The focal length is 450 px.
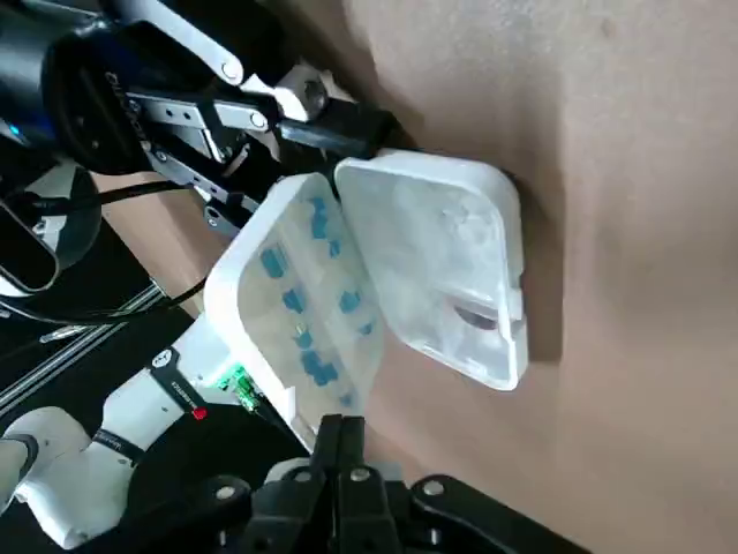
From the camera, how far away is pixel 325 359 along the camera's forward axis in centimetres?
18.6

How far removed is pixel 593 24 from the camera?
99 mm

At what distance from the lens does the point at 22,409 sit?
117.2cm

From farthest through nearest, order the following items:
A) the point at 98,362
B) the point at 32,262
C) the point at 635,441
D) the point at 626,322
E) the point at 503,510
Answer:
the point at 98,362
the point at 32,262
the point at 635,441
the point at 626,322
the point at 503,510

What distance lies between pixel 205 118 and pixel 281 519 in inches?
5.76

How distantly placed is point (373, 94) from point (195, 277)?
0.628 metres

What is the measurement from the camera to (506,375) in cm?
18.9

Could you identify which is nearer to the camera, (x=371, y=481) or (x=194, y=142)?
(x=371, y=481)

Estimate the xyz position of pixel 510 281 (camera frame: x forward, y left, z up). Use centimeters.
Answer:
(15.2, -4.8, -0.1)

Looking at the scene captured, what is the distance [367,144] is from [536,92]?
0.192 feet

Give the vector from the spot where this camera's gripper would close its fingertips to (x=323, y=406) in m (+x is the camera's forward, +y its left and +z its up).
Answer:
(0.027, 0.011, 0.002)

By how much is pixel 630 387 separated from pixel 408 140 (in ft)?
0.408

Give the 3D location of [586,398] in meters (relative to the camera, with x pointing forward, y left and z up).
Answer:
(0.190, -0.093, -0.051)

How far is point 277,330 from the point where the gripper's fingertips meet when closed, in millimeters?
44

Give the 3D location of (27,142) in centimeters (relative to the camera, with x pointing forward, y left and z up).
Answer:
(19.8, 15.3, 6.1)

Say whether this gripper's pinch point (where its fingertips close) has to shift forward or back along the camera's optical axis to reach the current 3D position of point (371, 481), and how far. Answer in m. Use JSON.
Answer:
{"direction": "back", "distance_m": 0.051}

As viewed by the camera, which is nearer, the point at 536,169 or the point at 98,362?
the point at 536,169

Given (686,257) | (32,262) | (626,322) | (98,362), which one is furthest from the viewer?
(98,362)

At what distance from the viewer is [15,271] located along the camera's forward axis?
21.3 cm

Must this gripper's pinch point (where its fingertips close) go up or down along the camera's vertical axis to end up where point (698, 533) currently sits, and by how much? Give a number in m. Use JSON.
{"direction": "down", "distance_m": 0.058}

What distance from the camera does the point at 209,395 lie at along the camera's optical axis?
785 mm

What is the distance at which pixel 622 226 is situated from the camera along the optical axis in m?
0.126

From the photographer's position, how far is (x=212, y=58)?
0.487 ft

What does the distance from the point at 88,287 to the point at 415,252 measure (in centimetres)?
140.2

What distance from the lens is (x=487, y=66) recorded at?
12.4 centimetres

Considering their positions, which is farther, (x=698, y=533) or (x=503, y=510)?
(x=698, y=533)
